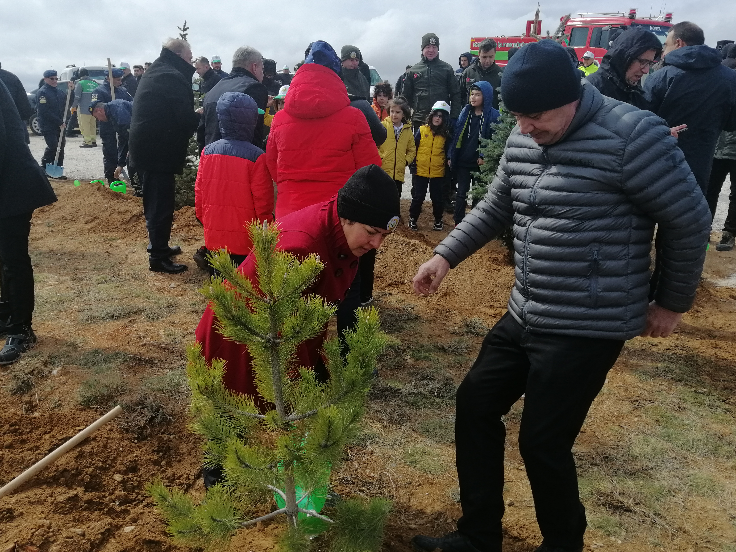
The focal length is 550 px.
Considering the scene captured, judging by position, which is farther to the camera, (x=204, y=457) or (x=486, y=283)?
(x=486, y=283)

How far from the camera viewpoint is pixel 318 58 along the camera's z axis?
11.5 ft

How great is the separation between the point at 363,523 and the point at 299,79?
273 cm

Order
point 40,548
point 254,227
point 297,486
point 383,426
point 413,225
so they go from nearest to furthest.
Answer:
point 254,227, point 297,486, point 40,548, point 383,426, point 413,225

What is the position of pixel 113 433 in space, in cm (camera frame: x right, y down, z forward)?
(-136, 84, 290)

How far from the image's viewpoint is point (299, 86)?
11.4 feet

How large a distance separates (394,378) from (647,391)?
168cm

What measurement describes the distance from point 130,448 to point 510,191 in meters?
2.27

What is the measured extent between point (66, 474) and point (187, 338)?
1707 millimetres

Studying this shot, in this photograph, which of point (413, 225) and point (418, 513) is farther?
point (413, 225)

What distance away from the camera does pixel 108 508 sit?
96.6 inches

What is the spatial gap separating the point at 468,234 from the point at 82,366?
2.86 metres

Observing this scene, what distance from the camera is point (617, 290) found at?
5.86 feet

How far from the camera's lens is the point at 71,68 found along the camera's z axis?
19848mm

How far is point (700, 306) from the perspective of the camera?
519 centimetres

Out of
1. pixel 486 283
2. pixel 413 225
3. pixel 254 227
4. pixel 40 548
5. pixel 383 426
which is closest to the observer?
pixel 254 227

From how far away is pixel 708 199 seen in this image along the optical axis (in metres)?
5.74

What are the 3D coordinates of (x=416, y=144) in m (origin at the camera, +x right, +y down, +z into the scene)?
(0.66, -1.83, 7.63)

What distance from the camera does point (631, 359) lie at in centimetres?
417

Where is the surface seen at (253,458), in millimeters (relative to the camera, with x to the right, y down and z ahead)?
(-333, 528, 1583)

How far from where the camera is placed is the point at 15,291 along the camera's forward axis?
3771 millimetres

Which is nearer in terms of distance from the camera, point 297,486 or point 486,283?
point 297,486

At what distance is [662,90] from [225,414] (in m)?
3.99
